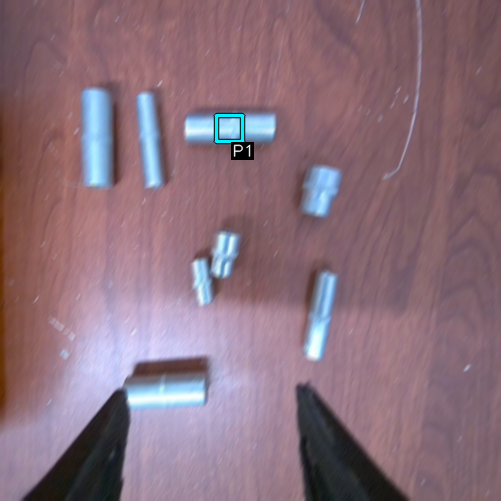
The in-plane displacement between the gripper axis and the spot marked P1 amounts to 0 inches right and 3 inches up.
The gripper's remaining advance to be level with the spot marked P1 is 4 inches.
